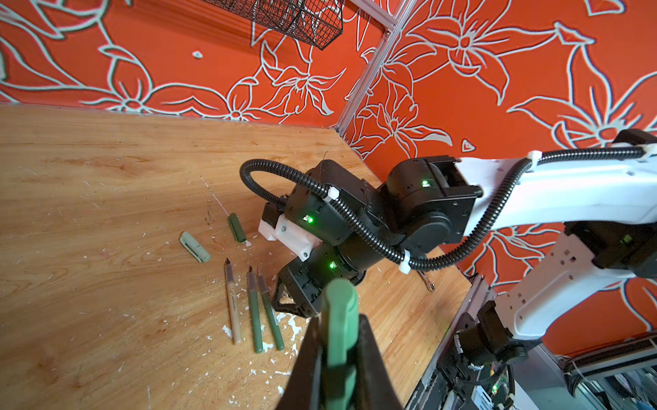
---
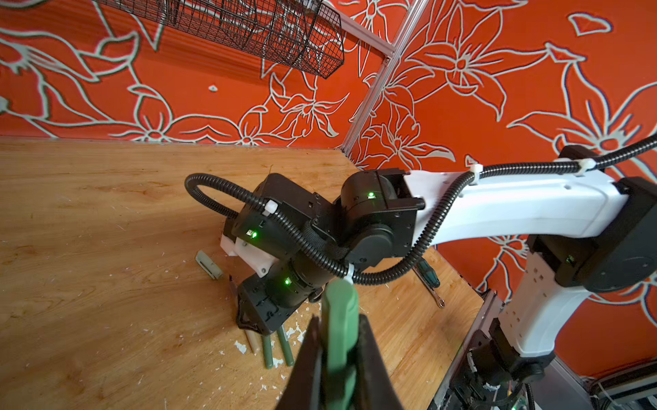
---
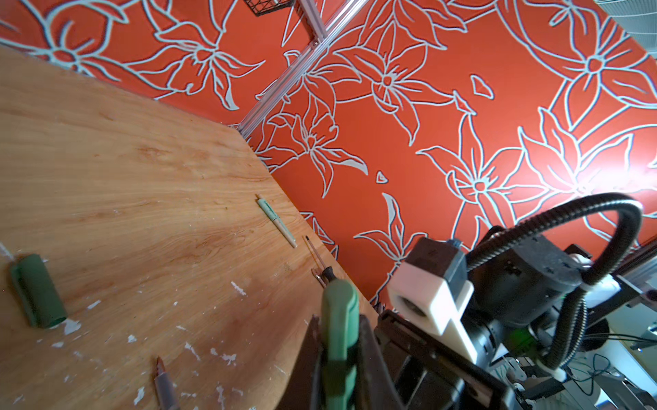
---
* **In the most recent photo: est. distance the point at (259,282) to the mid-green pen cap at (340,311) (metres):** 0.354
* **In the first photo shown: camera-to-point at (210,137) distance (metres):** 0.564
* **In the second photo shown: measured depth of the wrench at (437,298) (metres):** 0.580
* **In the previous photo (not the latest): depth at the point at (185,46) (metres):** 0.494
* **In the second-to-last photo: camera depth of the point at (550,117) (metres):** 0.592
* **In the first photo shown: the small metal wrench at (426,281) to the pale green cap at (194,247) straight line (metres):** 0.525
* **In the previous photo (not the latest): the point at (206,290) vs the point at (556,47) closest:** point at (206,290)
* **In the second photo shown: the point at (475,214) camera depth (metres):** 0.204
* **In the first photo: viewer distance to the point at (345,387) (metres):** 0.062
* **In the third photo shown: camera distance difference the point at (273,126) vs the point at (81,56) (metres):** 0.430
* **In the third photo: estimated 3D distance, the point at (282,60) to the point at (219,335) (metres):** 0.709
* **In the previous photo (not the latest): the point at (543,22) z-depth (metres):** 0.580
